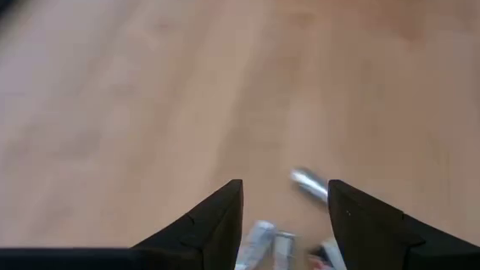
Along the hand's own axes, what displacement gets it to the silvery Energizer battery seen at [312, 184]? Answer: right by 2.2 centimeters, then down by 3.5 centimeters, then forward by 7.1 centimeters
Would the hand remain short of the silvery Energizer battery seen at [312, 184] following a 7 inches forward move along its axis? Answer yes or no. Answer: no
